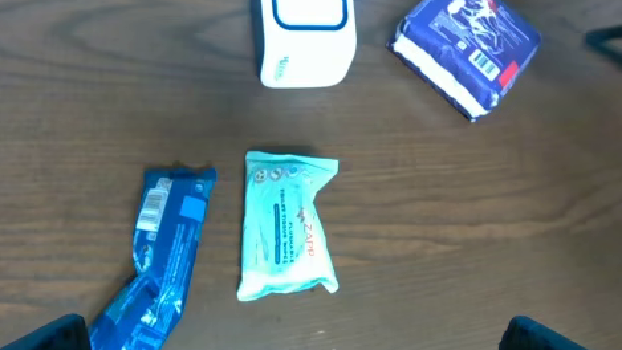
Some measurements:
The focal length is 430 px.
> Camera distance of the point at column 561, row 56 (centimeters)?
I'd estimate 57.1 cm.
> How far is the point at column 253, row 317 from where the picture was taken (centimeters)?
35.4 cm or so.
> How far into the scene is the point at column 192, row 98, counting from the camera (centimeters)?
Depth: 40.7 cm.
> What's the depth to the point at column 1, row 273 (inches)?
Close to 12.4 in.
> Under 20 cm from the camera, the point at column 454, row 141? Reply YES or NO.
NO.
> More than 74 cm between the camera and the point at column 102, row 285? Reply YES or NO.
NO.
